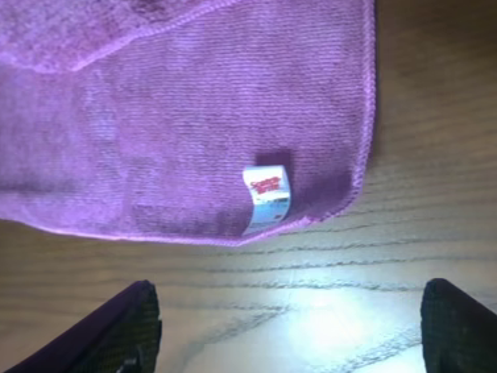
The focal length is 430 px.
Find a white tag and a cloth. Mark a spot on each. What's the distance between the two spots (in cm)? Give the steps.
White tag: at (266, 178), depth ≈ 21.3 cm
Cloth: at (149, 49), depth ≈ 22.6 cm
Gap in the image plane ≈ 9.2 cm
Depth gap = 22.6 − 21.3 = 1.3 cm
Distance = √(gap in the image plane² + depth gap²) = √(9.2² + 1.3²) = 9.3 cm
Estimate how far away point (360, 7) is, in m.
0.19
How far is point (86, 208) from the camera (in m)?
0.25
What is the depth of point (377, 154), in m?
0.20
